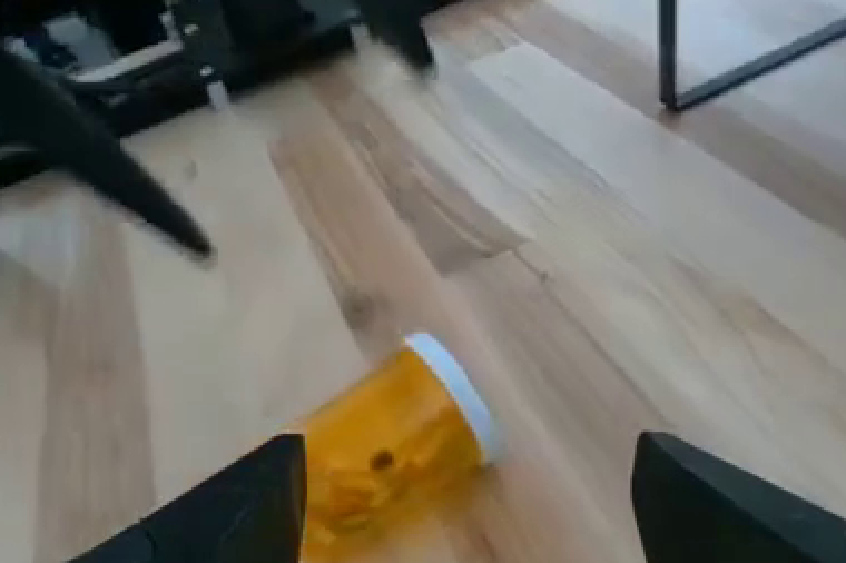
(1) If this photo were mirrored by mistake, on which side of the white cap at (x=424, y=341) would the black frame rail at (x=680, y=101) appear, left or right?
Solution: left
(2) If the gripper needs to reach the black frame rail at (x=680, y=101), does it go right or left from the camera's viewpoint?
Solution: right
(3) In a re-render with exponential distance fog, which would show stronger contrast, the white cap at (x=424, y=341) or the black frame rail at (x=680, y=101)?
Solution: the white cap
